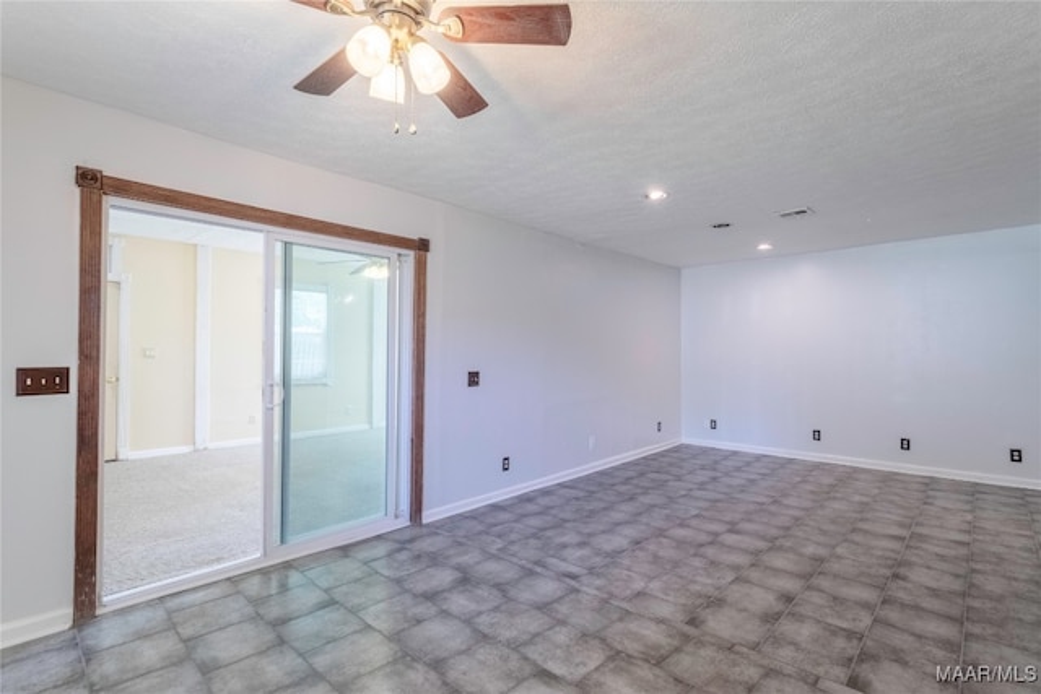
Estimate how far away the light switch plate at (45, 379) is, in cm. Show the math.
Endpoints: (15, 381), (69, 381)
Actual size: about 25.1 cm
Size in pixels = 69 - 15 = 54 px
Focal length: about 490 px
Depth = focal length * actual size / size in pixels = 490 * 25.1 / 54 = 227.8 cm
